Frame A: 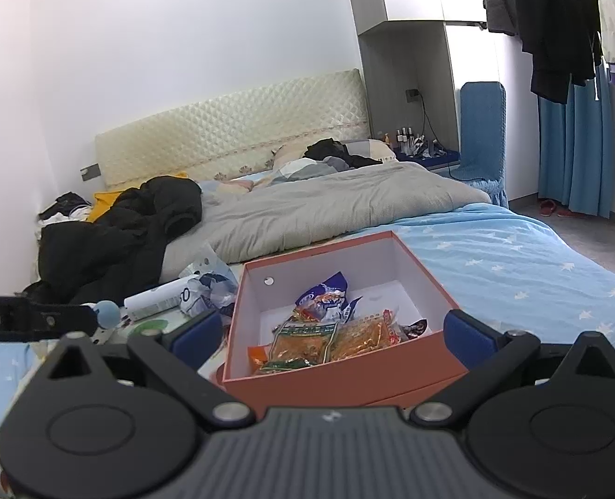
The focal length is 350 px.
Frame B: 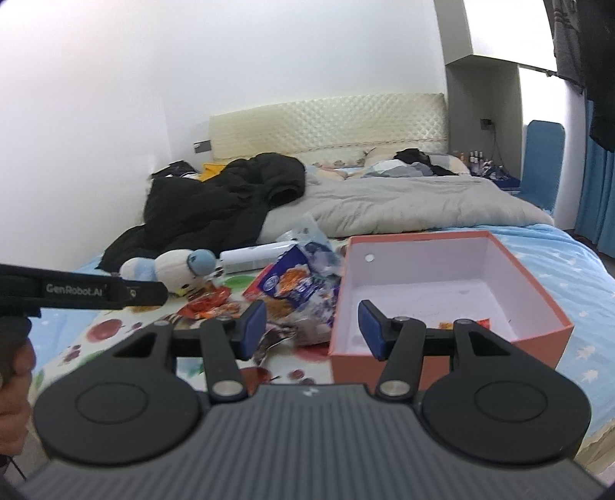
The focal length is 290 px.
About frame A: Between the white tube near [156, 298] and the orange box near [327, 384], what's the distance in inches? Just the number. 21.4
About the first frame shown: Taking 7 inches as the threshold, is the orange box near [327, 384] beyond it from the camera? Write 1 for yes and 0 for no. 1
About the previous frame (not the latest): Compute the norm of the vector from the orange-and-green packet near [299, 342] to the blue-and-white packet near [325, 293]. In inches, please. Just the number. 6.8
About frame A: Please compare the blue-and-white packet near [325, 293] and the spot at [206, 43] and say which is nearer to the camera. blue-and-white packet near [325, 293]
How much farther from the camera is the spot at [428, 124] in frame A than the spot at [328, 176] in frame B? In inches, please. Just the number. 29.5
